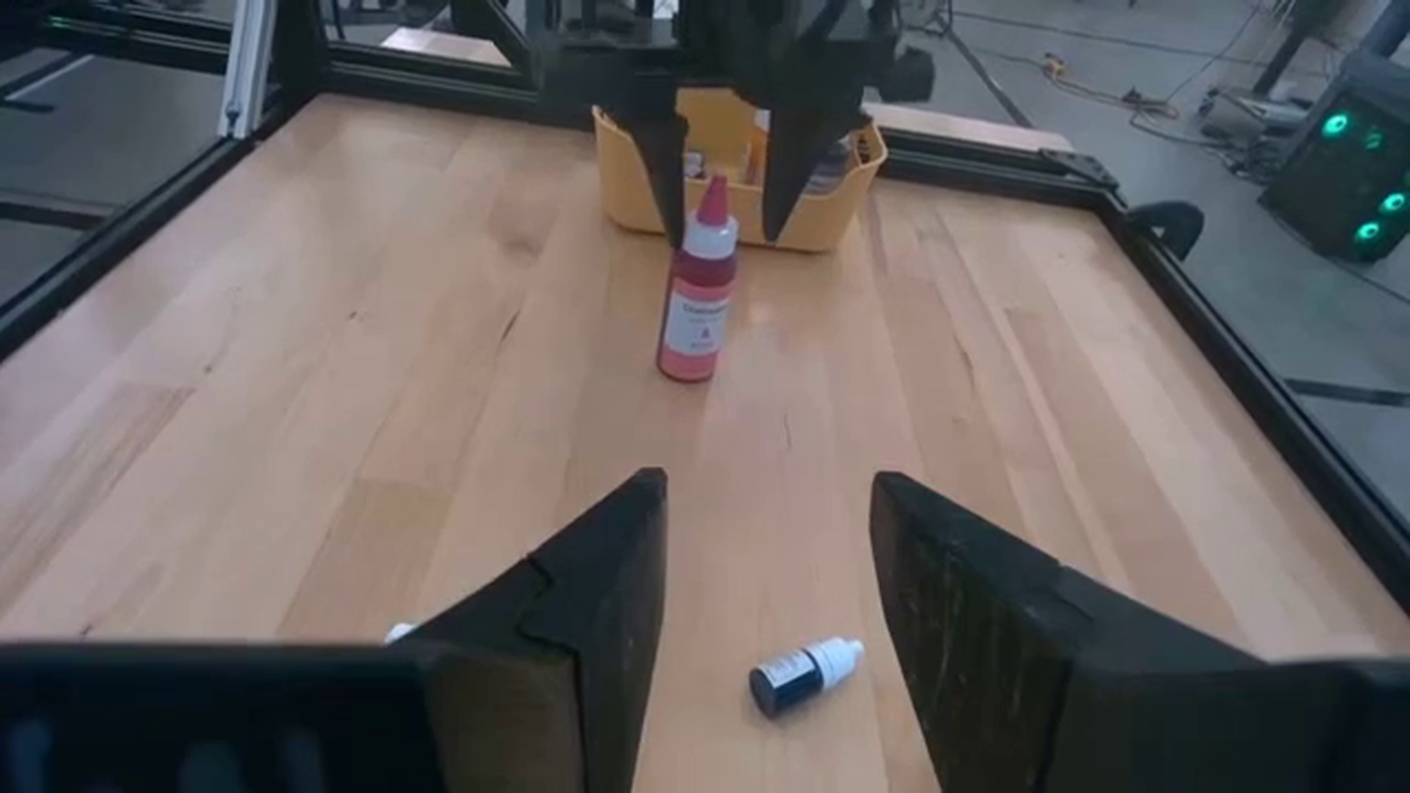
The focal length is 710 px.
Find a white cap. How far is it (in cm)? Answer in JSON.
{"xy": [833, 650], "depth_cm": 28.0}
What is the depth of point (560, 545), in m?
0.08
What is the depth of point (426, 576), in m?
0.29
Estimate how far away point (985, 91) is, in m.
3.61
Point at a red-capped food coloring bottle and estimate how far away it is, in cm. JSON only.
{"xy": [701, 263], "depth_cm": 36.1}
